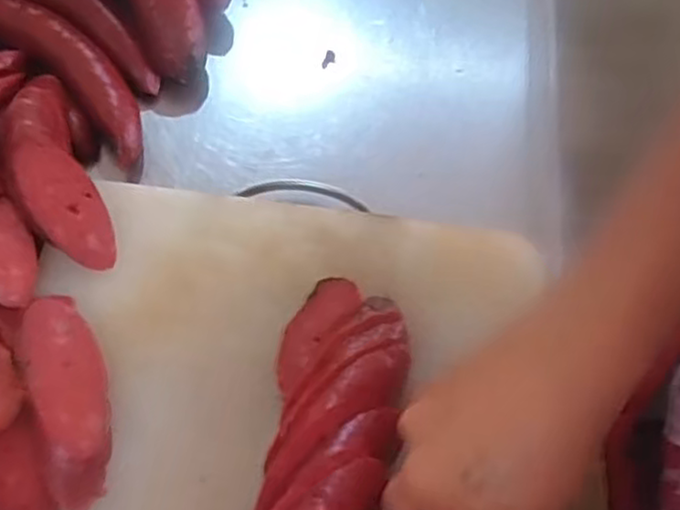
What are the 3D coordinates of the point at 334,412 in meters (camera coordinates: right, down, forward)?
(-0.004, 0.074, 0.356)

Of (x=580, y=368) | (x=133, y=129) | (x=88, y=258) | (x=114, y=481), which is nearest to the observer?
(x=580, y=368)

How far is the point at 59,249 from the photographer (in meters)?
0.420

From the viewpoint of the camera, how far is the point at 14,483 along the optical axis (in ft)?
1.168

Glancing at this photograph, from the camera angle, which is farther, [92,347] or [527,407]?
[92,347]

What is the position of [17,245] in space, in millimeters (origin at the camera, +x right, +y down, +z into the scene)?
(-190, -5, 412)

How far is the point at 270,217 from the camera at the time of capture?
1.460ft

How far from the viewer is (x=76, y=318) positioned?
15.68 inches

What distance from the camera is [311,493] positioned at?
13.44 inches

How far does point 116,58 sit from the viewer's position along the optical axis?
1.659 feet

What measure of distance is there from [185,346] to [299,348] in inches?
2.54

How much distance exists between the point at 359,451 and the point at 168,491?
9.8 cm

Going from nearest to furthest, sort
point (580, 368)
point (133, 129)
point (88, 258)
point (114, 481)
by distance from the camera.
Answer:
point (580, 368) → point (114, 481) → point (88, 258) → point (133, 129)

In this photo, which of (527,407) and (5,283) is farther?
(5,283)

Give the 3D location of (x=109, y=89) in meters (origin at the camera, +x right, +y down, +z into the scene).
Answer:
(-0.158, -0.114, 0.483)

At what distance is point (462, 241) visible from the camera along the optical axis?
441mm

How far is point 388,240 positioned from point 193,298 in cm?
12.0

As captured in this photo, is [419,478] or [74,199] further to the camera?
[74,199]

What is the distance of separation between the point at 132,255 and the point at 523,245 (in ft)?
0.742

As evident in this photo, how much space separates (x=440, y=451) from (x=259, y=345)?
13.5cm

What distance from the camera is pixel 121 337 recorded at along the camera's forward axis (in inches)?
15.67

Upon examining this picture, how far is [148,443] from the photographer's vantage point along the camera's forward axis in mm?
374

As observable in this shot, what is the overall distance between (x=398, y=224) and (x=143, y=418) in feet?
0.608
